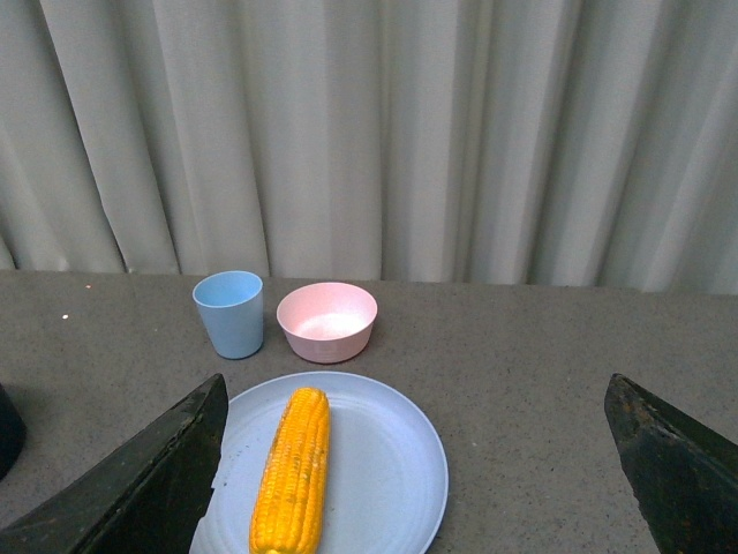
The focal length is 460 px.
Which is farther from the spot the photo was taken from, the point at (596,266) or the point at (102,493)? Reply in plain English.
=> My answer is the point at (596,266).
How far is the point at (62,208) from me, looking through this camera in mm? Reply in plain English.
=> Roughly 660 mm from the viewpoint.
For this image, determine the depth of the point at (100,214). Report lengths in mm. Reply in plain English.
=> Roughly 676 mm from the viewpoint.
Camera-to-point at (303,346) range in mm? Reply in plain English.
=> Somewhere near 517 mm.
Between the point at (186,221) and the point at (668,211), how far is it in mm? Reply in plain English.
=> 674 mm
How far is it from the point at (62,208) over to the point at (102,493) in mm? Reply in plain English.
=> Close to 733 mm.
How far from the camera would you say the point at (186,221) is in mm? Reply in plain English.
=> Roughly 677 mm.
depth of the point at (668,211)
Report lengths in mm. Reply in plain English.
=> 608 mm or so.
